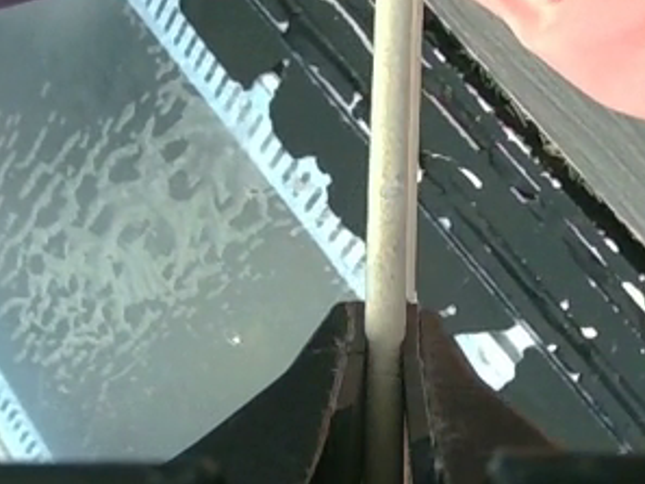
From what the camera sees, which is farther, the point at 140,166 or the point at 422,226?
the point at 140,166

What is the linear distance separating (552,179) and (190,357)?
27.4 centimetres

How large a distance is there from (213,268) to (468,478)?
0.449 metres

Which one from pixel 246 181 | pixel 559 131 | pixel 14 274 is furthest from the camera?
pixel 14 274

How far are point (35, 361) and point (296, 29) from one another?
361mm

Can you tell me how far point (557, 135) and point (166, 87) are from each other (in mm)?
251

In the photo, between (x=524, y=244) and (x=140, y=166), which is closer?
(x=524, y=244)

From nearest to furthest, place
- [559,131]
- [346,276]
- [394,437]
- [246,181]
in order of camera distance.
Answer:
[394,437] < [559,131] < [346,276] < [246,181]

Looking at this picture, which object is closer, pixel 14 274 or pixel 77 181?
pixel 77 181

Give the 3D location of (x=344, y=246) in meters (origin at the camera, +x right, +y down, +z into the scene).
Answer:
(0.012, 0.002, 0.450)

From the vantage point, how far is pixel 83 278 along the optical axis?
0.607 m

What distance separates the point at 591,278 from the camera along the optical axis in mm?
365

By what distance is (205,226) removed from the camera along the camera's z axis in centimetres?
51.5

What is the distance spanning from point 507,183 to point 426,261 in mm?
60

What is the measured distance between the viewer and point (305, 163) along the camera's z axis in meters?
0.457

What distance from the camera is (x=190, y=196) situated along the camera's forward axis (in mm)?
518

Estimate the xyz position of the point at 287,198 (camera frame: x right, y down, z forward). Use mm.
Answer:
(-18, -24, 470)

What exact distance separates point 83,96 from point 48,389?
0.230 m

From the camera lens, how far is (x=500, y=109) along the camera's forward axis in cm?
38.3

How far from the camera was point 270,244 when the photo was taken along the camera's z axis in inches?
19.04

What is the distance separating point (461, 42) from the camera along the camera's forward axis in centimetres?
38.6

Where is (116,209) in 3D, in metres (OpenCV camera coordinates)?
(-0.133, -0.021, 0.568)

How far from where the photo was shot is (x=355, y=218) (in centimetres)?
44.0
